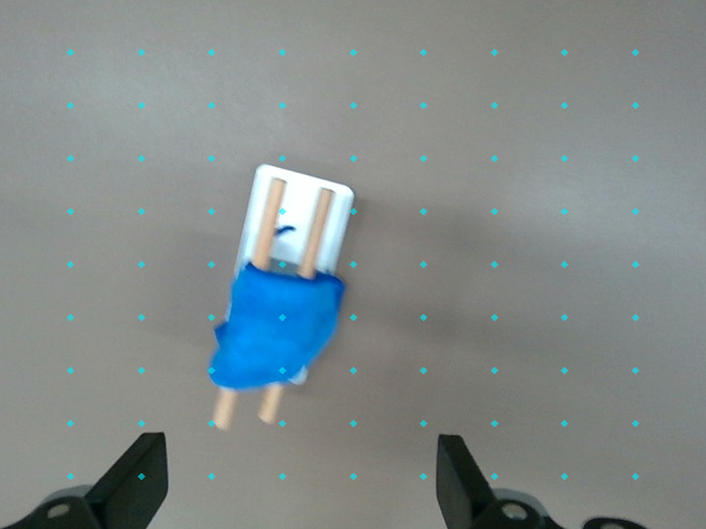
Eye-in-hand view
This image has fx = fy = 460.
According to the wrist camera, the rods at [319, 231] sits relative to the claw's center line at 3.6 inches up.
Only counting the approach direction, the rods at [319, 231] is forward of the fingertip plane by 10.1 inches.
